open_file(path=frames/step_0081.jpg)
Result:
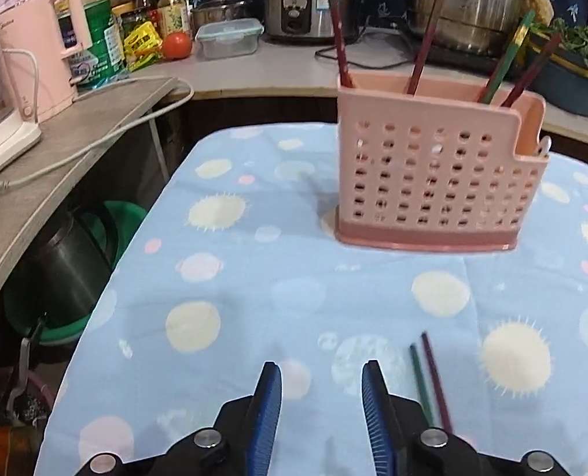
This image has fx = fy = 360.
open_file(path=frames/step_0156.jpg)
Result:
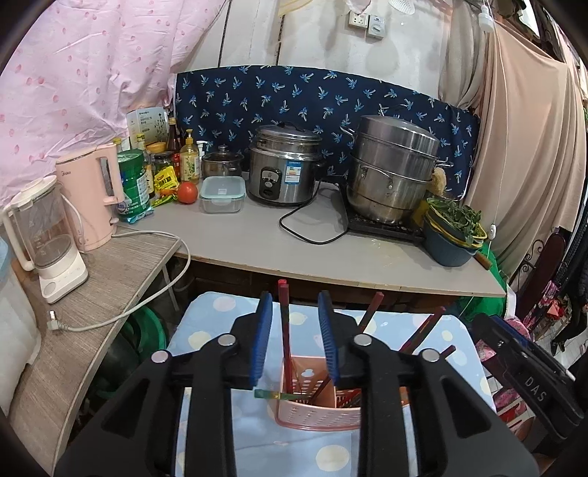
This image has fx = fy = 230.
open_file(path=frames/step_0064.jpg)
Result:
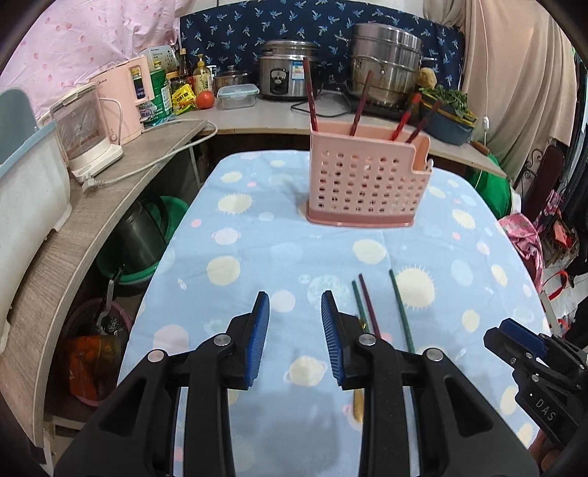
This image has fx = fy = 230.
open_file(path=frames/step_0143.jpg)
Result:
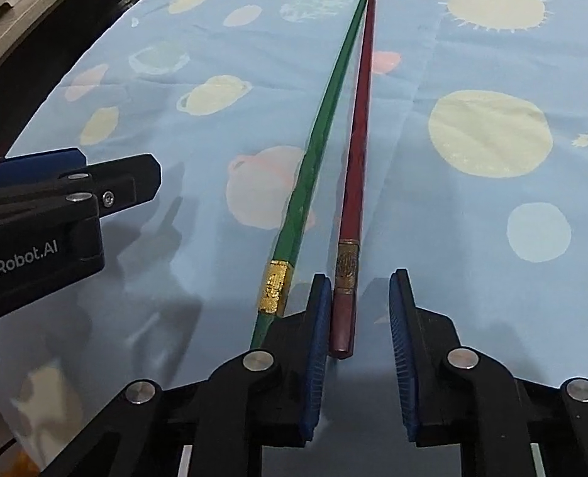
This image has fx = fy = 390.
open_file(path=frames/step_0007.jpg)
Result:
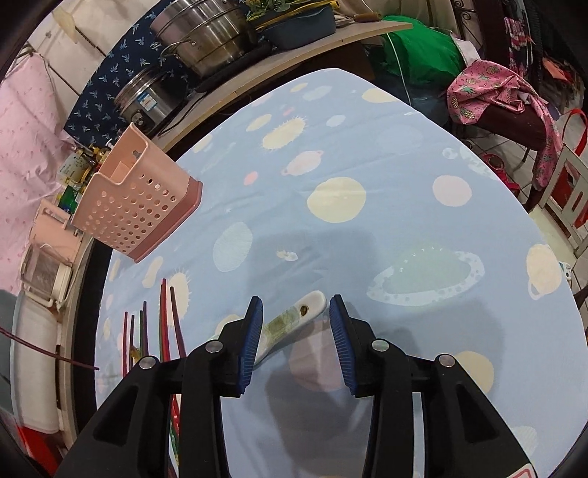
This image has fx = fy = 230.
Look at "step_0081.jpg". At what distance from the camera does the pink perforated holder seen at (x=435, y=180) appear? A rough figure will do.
approximately 268 millimeters
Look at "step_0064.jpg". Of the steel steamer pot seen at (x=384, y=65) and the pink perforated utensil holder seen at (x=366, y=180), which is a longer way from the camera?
the steel steamer pot
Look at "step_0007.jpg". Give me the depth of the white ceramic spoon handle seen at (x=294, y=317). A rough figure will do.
approximately 140 millimeters
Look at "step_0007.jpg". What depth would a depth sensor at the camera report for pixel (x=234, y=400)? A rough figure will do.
approximately 139 millimeters
